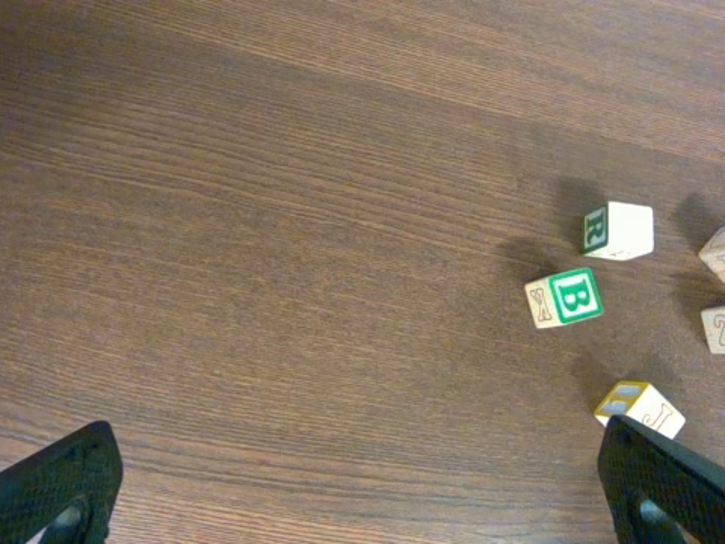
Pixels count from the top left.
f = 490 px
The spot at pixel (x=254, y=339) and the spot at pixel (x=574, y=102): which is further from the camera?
The spot at pixel (x=574, y=102).

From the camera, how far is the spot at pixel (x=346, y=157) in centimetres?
32.6 centimetres.

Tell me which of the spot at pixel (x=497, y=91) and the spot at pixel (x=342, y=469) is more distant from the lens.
The spot at pixel (x=497, y=91).

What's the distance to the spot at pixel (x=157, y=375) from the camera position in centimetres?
28.6 centimetres.

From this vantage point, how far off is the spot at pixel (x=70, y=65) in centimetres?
31.5 centimetres.

